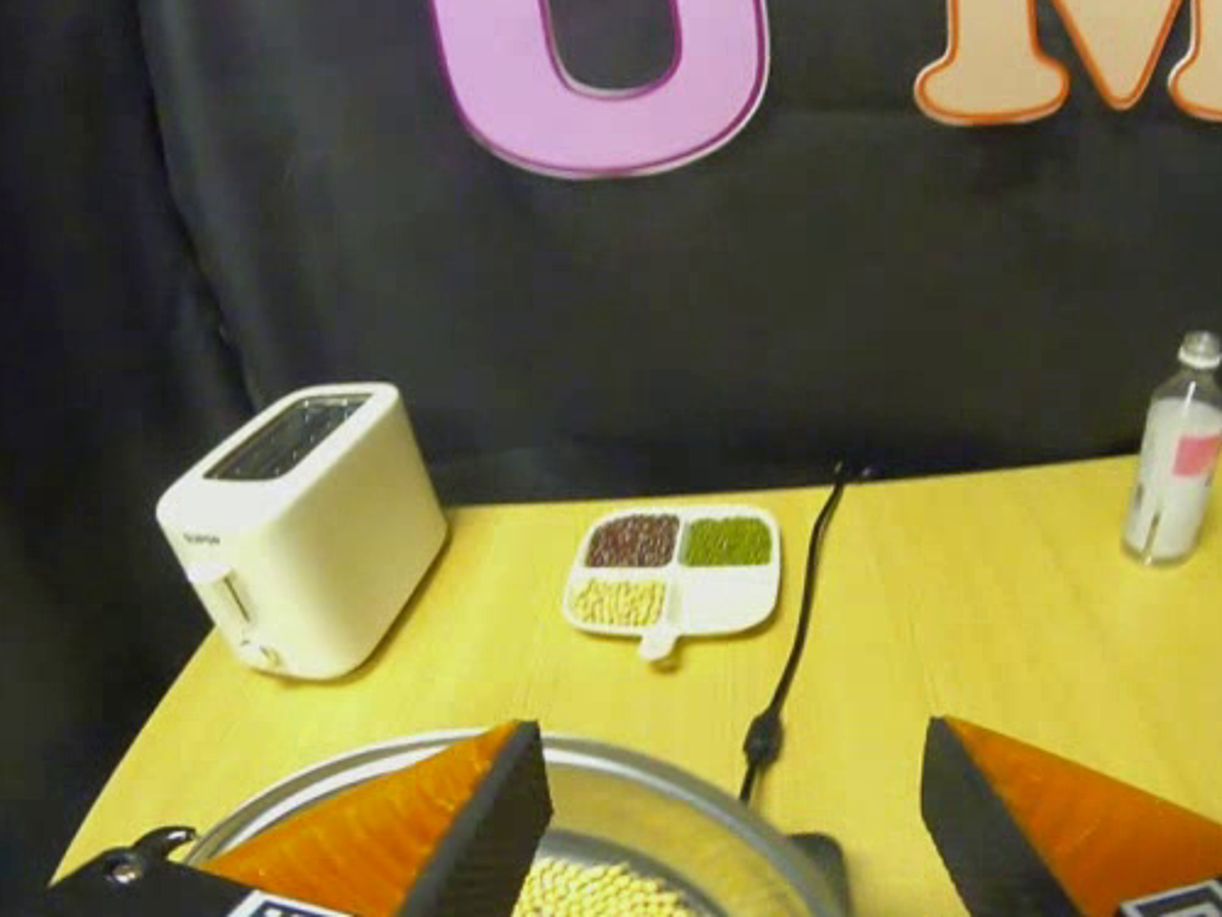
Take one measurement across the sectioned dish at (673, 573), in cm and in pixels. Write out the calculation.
True size ≈ 15.6 cm
Edges: (564, 587), (777, 579)
Size in pixels = √((777 − 564)² + (587 − 579)²) = 213 px
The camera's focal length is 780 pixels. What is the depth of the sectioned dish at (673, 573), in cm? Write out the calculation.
Depth = focal length × true size ÷ size in pixels = 780 × 15.6 ÷ 213 = 57.1 cm
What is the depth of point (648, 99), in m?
0.56
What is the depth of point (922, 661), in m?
0.46
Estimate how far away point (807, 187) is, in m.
0.58
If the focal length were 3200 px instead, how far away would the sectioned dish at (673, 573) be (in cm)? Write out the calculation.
Depth = focal length × true size ÷ size in pixels = 3200 × 15.6 ÷ 213 = 234.4 cm
